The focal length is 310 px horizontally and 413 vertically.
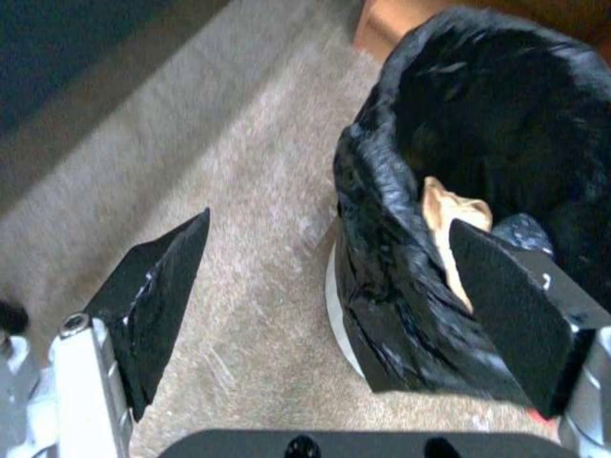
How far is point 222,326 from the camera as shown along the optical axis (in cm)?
43.4

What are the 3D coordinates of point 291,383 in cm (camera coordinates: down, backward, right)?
(16.0, -43.1, -1.8)

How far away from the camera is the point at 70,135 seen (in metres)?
0.49

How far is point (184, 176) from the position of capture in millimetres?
495

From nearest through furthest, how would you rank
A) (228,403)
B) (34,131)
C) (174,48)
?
(228,403) < (34,131) < (174,48)

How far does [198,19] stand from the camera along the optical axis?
60.8 centimetres

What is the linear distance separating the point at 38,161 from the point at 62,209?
7.5 centimetres

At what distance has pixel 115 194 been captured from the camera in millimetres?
467

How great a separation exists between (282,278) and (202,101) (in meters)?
0.28

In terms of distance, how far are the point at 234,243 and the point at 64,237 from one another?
0.24 m

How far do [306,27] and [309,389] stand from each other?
536 mm

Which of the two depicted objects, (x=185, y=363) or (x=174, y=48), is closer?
(x=185, y=363)

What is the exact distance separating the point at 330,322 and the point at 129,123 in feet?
1.33

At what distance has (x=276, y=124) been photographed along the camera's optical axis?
0.56 metres

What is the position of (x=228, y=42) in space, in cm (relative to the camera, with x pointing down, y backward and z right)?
(-27.2, -60.2, -14.7)

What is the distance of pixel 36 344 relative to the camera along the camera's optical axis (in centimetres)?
39.0

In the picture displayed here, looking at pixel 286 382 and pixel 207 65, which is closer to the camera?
pixel 286 382

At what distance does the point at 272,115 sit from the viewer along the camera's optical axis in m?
0.56

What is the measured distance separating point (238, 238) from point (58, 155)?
0.956ft

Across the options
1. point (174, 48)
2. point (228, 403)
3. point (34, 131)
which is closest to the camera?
point (228, 403)

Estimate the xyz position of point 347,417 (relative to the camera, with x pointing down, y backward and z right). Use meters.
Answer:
(0.196, -0.430, 0.059)

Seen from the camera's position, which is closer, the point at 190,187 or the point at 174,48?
the point at 190,187

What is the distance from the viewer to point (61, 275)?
1.381ft
